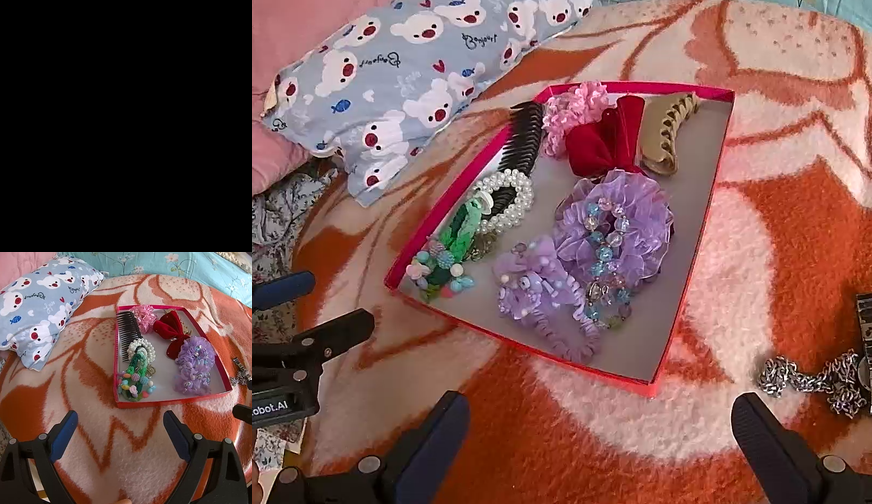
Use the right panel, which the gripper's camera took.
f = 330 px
Is the camera more than 30 inches away from the spot at pixel <456, 132>? (Y/N)
Answer:
N.
Report the depth value at the spot at pixel <549, 239>.
Answer:
Somewhere near 7.2 inches.
How much distance separates the camera from the spot at pixel <842, 166>?
Answer:
About 8.5 inches from the camera.
Depth of the spot at pixel <780, 154> from the viewer?
Answer:
Somewhere near 9.3 inches.
